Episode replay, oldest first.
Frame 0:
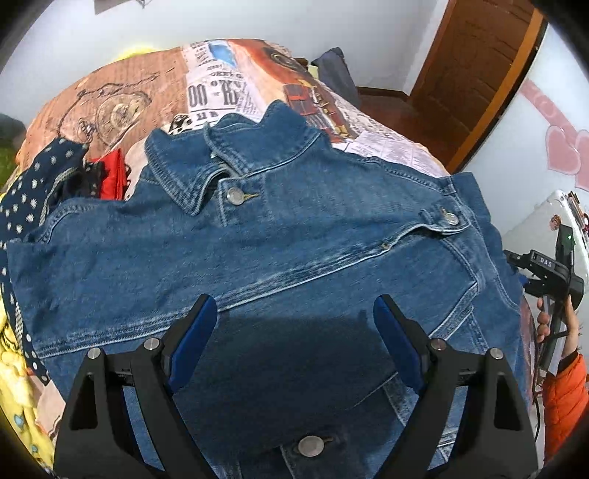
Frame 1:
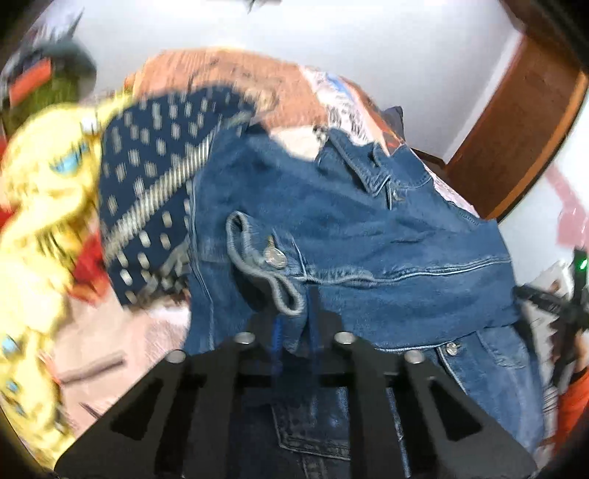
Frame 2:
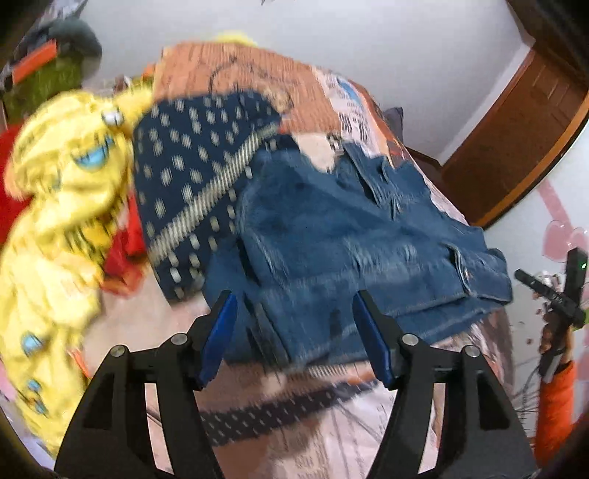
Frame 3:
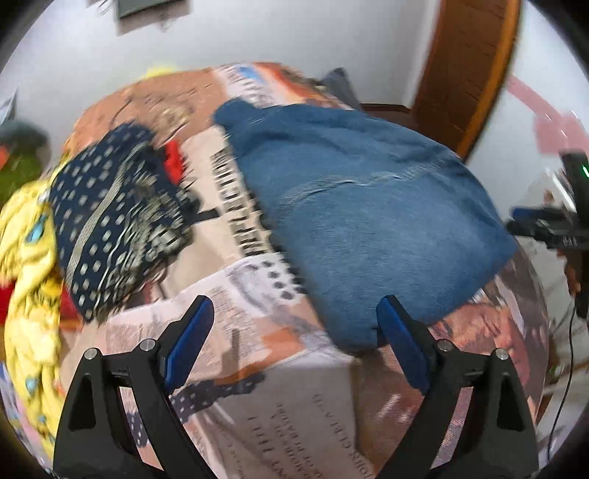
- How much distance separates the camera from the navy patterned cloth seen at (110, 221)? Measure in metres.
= 0.201
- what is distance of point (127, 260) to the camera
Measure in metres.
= 0.192
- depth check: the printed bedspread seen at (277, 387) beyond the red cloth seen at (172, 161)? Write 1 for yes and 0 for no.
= 0
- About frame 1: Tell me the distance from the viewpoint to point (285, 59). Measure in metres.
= 1.017
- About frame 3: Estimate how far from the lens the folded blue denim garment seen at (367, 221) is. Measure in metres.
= 0.163
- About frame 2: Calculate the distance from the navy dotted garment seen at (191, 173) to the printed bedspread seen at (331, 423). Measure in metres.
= 0.265
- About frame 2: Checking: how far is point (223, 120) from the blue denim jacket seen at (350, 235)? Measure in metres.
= 0.203
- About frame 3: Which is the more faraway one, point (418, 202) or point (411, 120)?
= point (411, 120)
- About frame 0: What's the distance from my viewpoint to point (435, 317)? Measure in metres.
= 0.150
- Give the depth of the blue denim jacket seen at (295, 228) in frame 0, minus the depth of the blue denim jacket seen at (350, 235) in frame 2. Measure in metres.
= -0.062
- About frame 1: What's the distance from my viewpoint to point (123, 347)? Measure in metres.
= 0.136
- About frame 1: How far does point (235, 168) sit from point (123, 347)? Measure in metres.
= 0.182
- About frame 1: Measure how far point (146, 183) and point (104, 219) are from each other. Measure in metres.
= 0.052
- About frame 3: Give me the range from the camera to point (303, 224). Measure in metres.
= 0.177
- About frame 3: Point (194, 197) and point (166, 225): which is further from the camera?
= point (194, 197)
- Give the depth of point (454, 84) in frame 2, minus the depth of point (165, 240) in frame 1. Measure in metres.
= 0.993
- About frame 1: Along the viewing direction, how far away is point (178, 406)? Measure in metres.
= 0.045
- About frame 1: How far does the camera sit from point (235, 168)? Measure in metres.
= 0.159
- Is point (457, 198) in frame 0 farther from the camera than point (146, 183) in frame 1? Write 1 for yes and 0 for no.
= 1
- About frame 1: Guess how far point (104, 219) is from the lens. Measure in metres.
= 0.145
